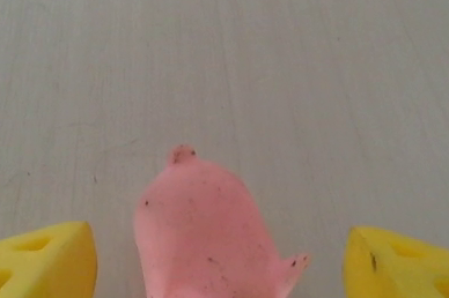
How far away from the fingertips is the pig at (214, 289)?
1.1 cm
